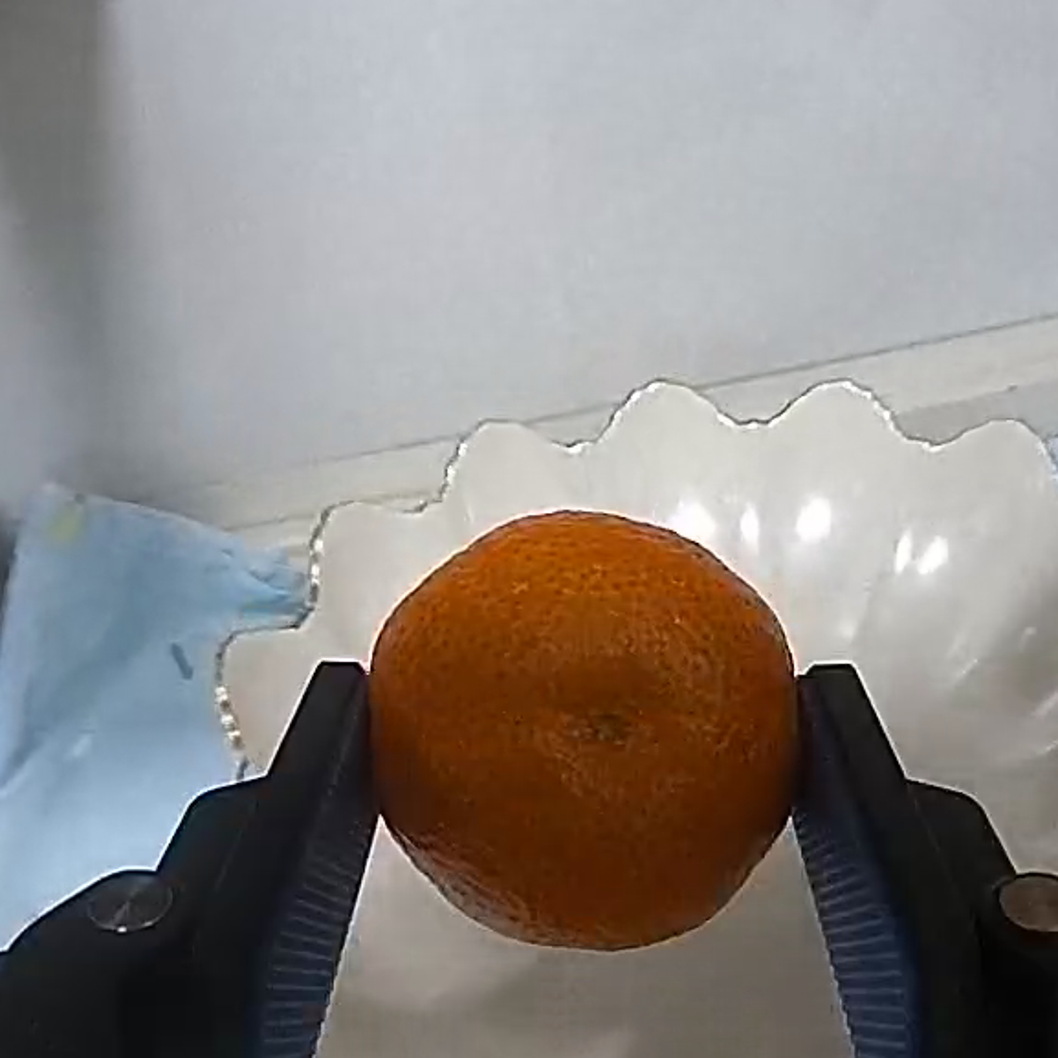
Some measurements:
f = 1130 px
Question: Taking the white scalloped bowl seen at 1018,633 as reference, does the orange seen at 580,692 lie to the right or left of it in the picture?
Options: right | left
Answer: left

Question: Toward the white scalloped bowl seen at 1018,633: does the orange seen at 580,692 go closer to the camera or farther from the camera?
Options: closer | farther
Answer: farther

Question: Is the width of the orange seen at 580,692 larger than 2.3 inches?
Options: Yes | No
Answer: No

